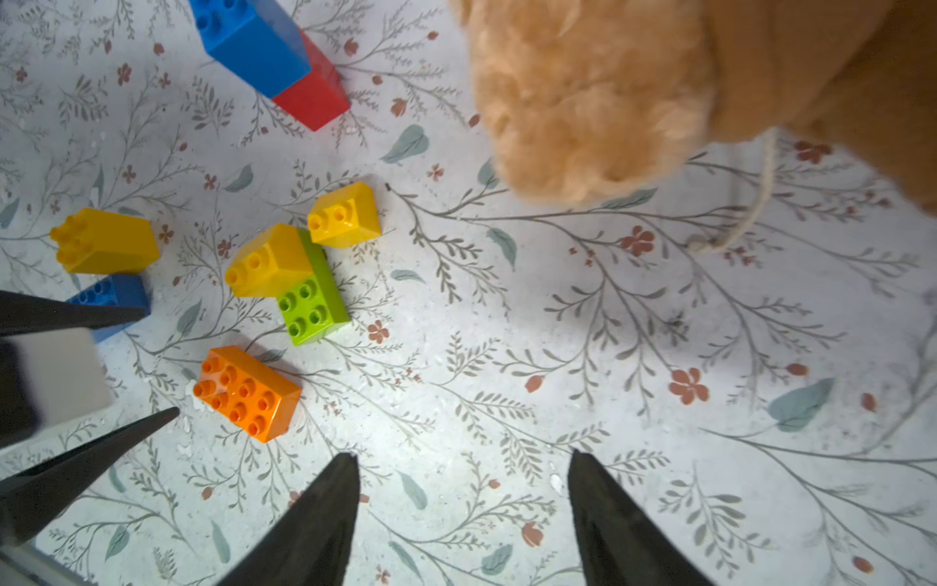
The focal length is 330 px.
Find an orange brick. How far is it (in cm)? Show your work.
Pixel: (247, 394)
Endpoints: (202, 365), (290, 421)
Apparent size = sqrt((290 - 202)**2 + (421 - 365)**2) = 104 px
Actual size ~ 6.9 cm
Depth = focal length * actual size / apparent size = 330 * 6.9 / 104 = 21.9 cm
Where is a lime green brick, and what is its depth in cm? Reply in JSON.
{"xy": [311, 303], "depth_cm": 20.2}
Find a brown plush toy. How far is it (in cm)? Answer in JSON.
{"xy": [608, 91], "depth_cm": 10.3}
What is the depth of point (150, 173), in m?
0.262
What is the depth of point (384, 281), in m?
0.213
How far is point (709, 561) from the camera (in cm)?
16.9
